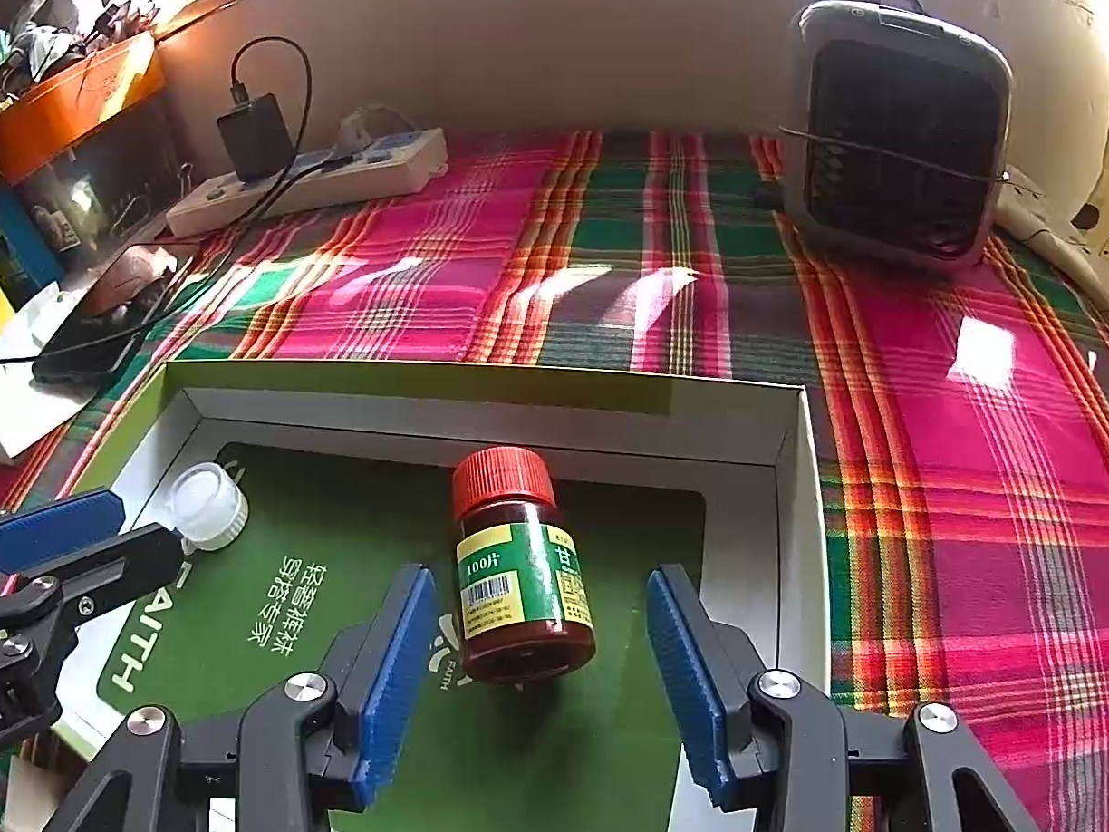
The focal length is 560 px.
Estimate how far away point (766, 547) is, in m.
0.150
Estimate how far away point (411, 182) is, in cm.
35.3
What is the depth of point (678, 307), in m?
0.230
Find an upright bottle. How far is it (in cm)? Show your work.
Location: (522, 565)
Endpoints: (455, 568), (578, 560)
Size in the image = sqrt((578 - 455)^2 + (568 - 560)^2) = 123 px
Physical size ≈ 2.9 cm
Depth = focal length * physical size / size in the image = 560 * 2.9 / 123 = 13.2 cm
